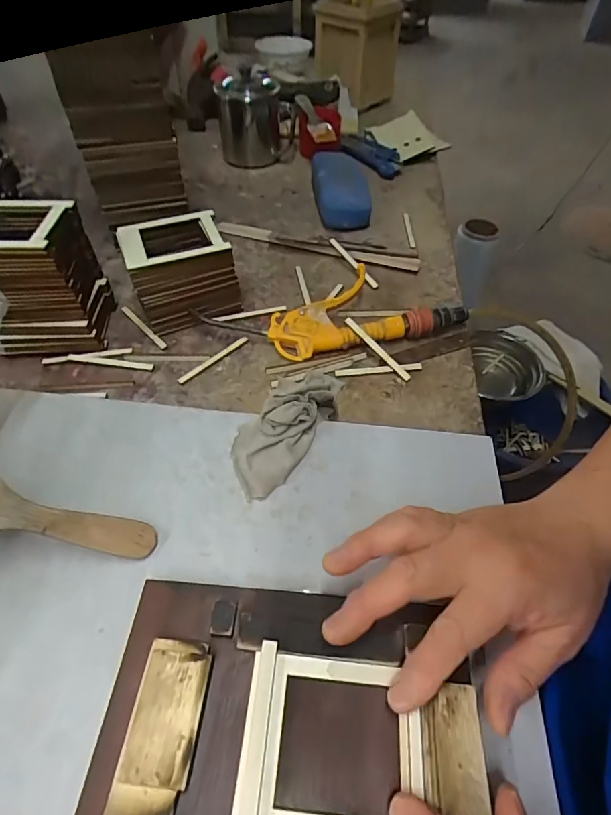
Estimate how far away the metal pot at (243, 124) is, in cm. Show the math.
Edge pixels: (247, 68), (249, 169)
Physical span ≈ 15.3 cm
Span in the image = √((249 − 247)² + (169 − 68)²) = 101 px
Focal length ≈ 440 px
Distance from the camera = focal length × physical span ÷ span in the image = 440 × 15.3 ÷ 101 = 66.7 cm
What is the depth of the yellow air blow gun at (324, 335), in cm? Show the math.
Edge pixels: (272, 344), (463, 307)
Physical span ≈ 19.3 cm
Span in the image = √((463 − 272)² + (344 − 307)²) = 195 px
Distance from the camera = focal length × physical span ÷ span in the image = 440 × 19.3 ÷ 195 = 43.5 cm
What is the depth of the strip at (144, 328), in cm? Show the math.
Edge pixels: (122, 306), (166, 349)
Physical span ≈ 6.1 cm
Span in the image = √((166 − 122)² + (349 − 306)²) = 62 px
Distance from the camera = focal length × physical span ÷ span in the image = 440 × 6.1 ÷ 62 = 43.3 cm
